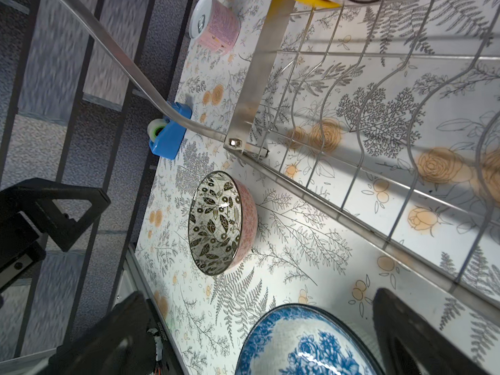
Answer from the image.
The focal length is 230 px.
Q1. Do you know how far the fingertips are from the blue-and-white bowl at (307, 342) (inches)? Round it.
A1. 5 in.

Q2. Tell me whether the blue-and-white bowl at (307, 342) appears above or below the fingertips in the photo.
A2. Below.

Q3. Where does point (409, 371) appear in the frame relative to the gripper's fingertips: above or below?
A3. Below.

